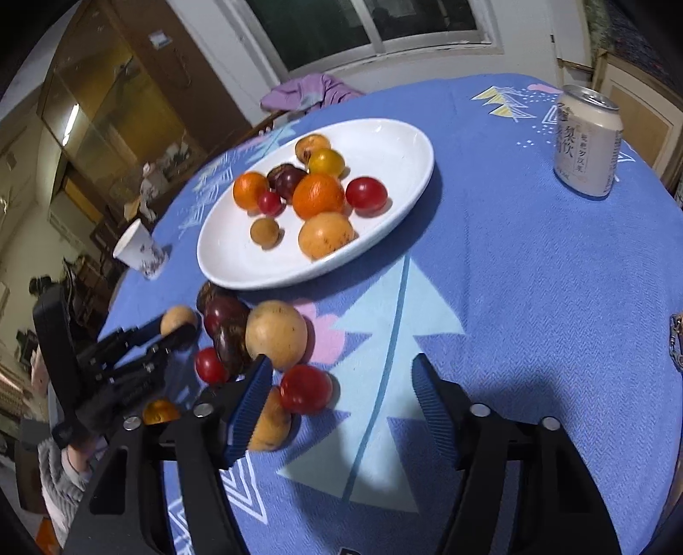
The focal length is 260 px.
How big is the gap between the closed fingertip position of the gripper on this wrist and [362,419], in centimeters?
3.7

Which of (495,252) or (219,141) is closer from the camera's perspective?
(495,252)

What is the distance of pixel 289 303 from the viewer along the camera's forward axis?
0.203 metres

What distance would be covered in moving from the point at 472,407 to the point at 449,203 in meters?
0.172

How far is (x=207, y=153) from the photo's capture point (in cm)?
98.4

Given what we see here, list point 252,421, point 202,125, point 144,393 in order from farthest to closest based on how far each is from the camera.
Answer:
point 202,125 > point 144,393 > point 252,421

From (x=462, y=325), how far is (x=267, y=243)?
0.175 m

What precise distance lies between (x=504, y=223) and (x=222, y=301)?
0.222m

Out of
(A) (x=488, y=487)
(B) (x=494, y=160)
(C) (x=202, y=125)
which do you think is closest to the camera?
(A) (x=488, y=487)

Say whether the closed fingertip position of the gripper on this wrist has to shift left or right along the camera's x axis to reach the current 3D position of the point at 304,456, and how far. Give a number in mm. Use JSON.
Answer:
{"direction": "left", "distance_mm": 24}

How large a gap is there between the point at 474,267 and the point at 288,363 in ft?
0.445

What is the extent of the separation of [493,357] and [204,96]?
4.799 ft

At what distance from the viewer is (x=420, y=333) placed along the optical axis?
15.1 cm

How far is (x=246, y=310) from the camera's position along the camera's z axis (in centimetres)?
19.0

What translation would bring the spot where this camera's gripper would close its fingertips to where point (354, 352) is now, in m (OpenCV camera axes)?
(0.006, 0.002, 0.031)

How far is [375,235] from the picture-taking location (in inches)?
6.24

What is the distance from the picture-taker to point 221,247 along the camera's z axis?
10.08 inches

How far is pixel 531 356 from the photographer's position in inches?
4.53

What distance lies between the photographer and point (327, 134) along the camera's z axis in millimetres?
300

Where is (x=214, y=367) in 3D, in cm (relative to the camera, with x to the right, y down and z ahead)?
(-9.3, 5.5, 16.9)

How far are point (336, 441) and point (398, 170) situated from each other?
0.233 meters

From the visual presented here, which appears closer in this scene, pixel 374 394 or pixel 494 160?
pixel 374 394

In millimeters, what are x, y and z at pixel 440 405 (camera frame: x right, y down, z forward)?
(33, 39, 80)

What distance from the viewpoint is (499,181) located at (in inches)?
7.48

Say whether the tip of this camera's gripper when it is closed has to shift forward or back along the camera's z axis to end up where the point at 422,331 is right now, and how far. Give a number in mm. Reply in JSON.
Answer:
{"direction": "forward", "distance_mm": 22}

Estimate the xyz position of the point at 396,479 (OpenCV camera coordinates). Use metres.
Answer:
(0.028, 0.097, 0.109)

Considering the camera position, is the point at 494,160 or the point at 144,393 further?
the point at 494,160
